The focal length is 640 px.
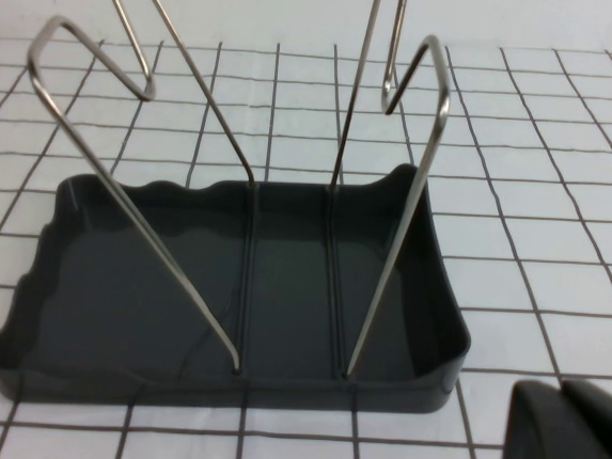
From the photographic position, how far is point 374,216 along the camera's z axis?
0.45m

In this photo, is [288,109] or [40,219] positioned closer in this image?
[40,219]

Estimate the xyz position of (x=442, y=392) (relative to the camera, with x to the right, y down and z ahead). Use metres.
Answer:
(0.071, 0.085, 0.336)

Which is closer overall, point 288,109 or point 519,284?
point 519,284

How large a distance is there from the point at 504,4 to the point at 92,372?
532 mm

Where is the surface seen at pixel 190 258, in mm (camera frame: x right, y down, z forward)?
(-77, 20, 428)

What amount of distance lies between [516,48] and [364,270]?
383 millimetres

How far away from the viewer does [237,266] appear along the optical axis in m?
0.42

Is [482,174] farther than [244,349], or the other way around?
[482,174]

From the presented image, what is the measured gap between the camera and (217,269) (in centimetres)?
42.1

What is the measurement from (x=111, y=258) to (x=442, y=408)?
23.1cm

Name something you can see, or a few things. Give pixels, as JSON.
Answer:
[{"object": "wire rack", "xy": [248, 293]}]

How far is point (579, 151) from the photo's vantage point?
554mm

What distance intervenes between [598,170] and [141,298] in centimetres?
37.9

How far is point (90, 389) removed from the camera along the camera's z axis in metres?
0.33

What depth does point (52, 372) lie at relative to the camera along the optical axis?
1.124 feet

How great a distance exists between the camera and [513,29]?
671 millimetres

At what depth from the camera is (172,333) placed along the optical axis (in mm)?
385
